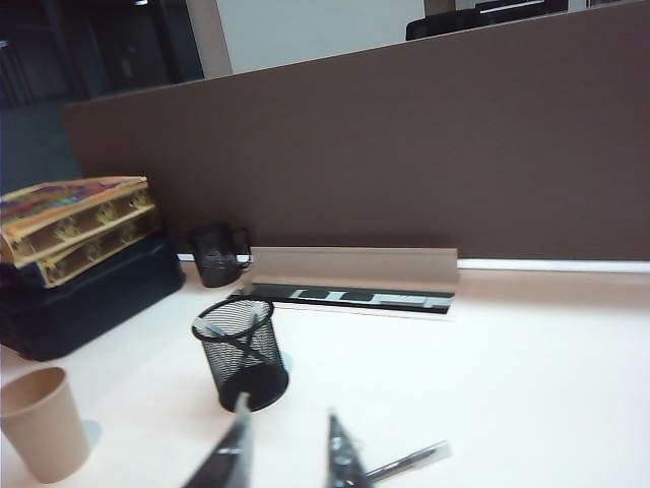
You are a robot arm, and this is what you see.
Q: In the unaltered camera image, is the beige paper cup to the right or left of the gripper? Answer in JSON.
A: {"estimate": "left"}
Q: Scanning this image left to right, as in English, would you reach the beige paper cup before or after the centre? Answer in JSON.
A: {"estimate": "before"}
